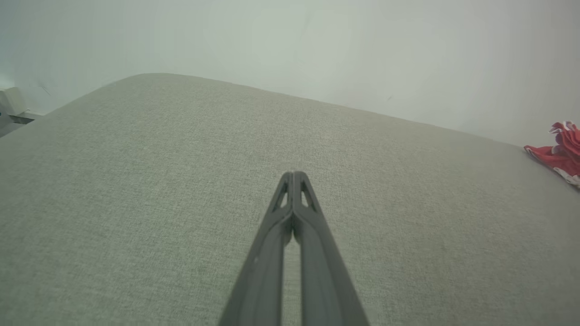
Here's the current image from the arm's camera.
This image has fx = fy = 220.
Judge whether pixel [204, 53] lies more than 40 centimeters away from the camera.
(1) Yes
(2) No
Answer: (1)
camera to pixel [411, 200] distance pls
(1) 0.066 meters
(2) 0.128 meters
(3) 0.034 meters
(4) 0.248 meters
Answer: (4)
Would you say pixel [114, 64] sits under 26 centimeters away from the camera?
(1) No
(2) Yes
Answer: (1)
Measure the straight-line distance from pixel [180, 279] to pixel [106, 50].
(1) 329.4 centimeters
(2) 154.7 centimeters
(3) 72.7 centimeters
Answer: (3)
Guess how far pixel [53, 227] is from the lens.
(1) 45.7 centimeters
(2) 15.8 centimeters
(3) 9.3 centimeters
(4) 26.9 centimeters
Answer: (2)
